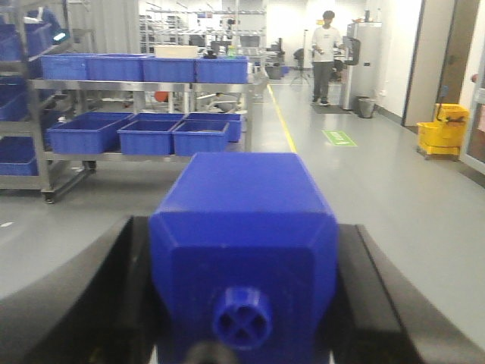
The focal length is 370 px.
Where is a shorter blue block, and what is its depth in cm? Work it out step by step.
Pixel: (243, 227)
Opposite edges: (151, 258), (336, 258)
Apparent span = 336 − 151 = 185 px
Actual span ≈ 4.1 cm
Distance = focal length × actual span / apparent span = 370 × 4.1 / 185 = 8.2 cm
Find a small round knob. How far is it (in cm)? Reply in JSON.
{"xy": [243, 318], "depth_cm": 7.5}
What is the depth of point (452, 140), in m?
3.488
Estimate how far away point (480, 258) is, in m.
2.037
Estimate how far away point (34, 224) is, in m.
2.346
